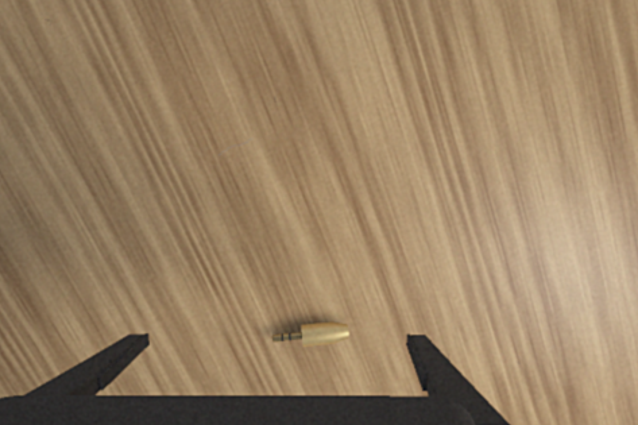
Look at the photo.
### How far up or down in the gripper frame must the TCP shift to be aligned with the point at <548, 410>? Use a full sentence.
From the hand camera's perspective, the point at <548, 410> is offset from the gripper centerline by 0.070 meters down.

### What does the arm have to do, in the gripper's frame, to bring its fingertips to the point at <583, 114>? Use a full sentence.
The three-part move needed to put the fingertips on the point at <583, 114> is 0.130 meters to the right, 0.080 meters up and 0.060 meters forward.

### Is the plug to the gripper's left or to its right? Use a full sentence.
To grasp the plug, the jaws have to slide right.

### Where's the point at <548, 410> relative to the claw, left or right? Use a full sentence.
To grasp the point at <548, 410>, the jaws have to slide right.

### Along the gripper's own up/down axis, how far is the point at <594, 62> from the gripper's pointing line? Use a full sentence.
From the hand camera's perspective, the point at <594, 62> is offset from the gripper centerline by 0.101 meters up.

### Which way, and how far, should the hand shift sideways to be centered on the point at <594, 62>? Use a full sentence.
To line the gripper up with the point at <594, 62>, it needs to move 0.132 meters to the right.

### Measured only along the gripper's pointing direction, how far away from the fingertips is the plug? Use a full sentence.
Measured along the approach axis, the fingertips are short of the plug by 0.043 meters.

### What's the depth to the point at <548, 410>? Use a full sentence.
The distance between the lens and the point at <548, 410> is 0.220 meters.

